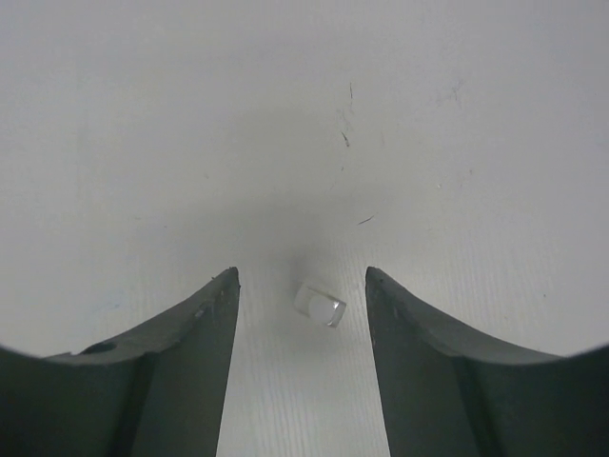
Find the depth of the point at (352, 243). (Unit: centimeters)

30cm

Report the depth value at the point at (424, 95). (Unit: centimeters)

32cm

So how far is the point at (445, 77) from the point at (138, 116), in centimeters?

27cm

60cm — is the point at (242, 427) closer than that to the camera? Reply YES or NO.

YES

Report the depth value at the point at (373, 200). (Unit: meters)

0.30m

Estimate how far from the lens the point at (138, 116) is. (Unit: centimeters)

31cm

